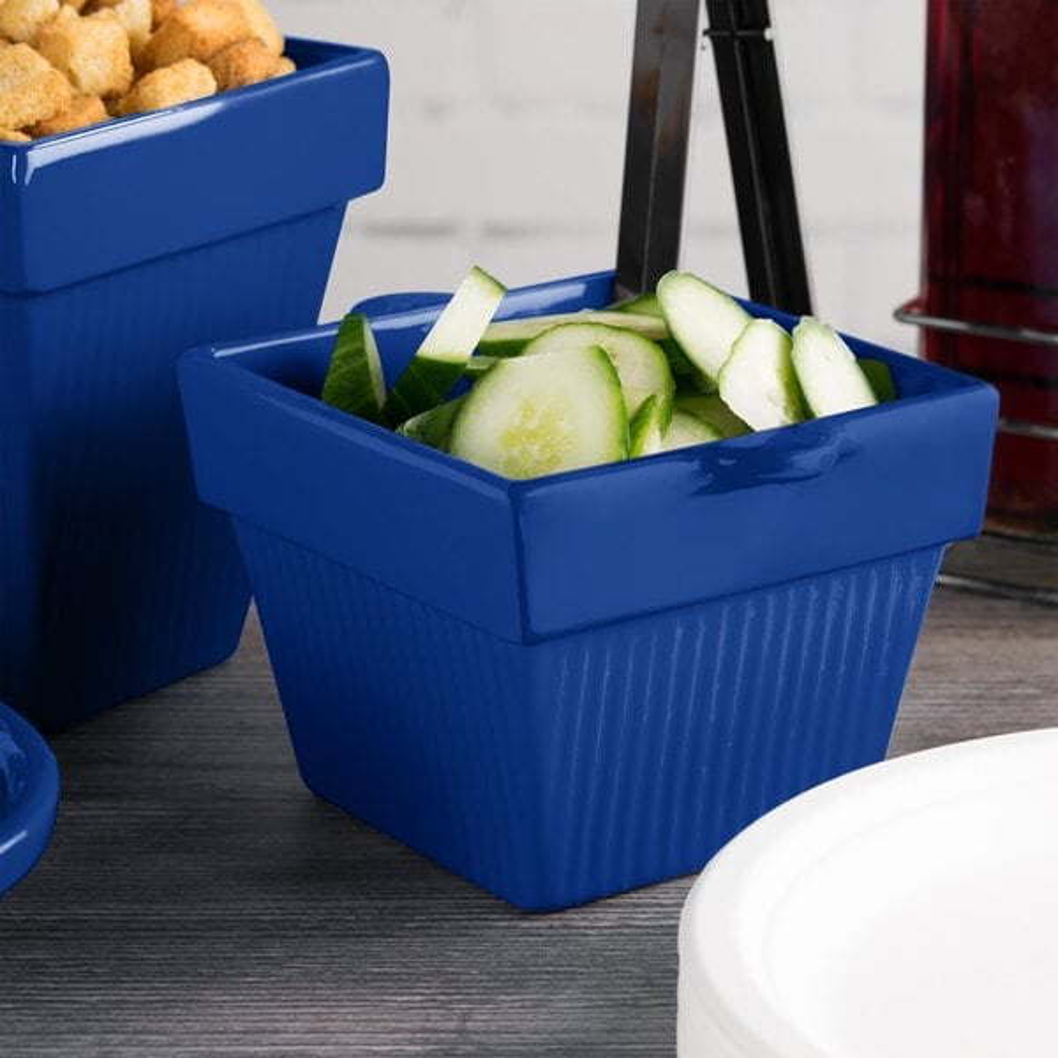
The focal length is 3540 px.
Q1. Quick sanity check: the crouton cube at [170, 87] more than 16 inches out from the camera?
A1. yes

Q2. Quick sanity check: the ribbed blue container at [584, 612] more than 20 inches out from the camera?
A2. yes

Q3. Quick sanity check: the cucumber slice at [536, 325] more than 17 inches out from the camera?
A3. yes

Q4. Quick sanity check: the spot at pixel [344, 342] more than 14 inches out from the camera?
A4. yes

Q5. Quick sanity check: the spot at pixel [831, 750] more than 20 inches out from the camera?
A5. yes

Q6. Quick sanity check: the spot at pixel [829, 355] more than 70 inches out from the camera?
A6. no

